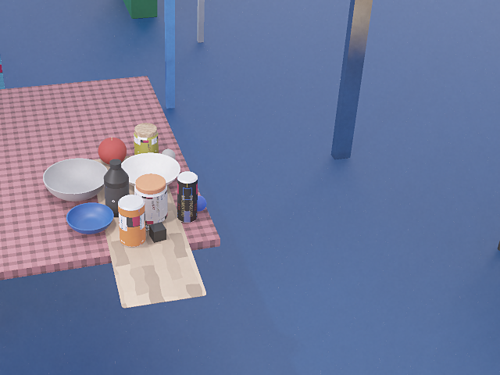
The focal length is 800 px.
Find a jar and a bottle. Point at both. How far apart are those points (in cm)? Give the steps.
Jar: at (152, 197), depth ≈ 206.3 cm
Bottle: at (116, 185), depth ≈ 207.9 cm
Offset in the image plane ≈ 10.1 cm
Depth offset = 207.9 - 206.3 = 1.6 cm
Total distance = sqrt(offset in the image plane^2 + depth offset^2) = sqrt(10.1^2 + 1.6^2) = 10.2 cm
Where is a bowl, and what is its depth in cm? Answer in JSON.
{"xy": [151, 166], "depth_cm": 233.1}
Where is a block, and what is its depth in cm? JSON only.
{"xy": [157, 232], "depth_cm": 204.3}
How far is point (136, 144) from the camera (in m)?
2.336
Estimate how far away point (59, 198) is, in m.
2.153
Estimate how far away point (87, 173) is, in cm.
226.7
